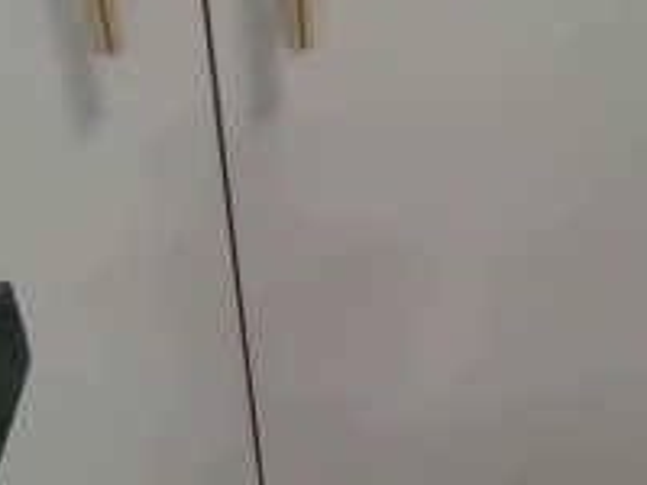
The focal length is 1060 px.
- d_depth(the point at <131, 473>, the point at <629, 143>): 113 millimeters
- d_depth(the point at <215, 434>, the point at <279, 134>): 101 millimeters
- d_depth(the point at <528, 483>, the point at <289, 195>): 109 millimeters
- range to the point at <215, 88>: 487 millimeters
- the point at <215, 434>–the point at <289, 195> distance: 162 millimeters
